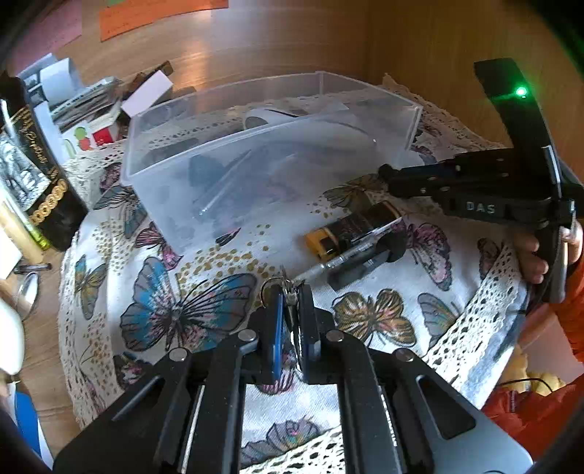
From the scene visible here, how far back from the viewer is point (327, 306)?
0.125 meters

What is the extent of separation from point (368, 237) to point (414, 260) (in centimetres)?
3.9

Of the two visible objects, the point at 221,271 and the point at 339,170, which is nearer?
the point at 221,271

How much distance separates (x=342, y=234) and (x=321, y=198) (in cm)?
4.4

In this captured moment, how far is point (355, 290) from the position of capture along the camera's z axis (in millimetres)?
131

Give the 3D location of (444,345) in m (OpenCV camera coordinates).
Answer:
(0.094, 0.067, 0.101)

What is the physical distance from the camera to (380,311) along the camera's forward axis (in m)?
0.121

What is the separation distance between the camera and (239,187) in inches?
5.36

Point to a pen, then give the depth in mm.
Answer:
[350, 252], 140 mm

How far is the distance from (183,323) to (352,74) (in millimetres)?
554

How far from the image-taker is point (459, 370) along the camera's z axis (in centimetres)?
8.9

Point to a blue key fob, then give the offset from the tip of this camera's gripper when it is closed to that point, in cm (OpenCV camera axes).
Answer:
[276, 325], offset (-0.6, 0.1, -4.7)

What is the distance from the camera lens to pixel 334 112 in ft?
0.420

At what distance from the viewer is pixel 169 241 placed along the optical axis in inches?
5.25

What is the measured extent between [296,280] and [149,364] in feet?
0.348

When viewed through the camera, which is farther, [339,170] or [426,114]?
[426,114]

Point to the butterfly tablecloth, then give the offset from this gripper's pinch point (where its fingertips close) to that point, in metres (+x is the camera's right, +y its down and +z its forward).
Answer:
(190, 310), offset (-0.062, 0.011, -0.010)

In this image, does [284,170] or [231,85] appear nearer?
[284,170]

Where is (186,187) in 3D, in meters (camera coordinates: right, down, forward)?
(-0.058, -0.026, 0.112)

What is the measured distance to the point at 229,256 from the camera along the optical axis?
14.3cm

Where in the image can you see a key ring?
[272,288]
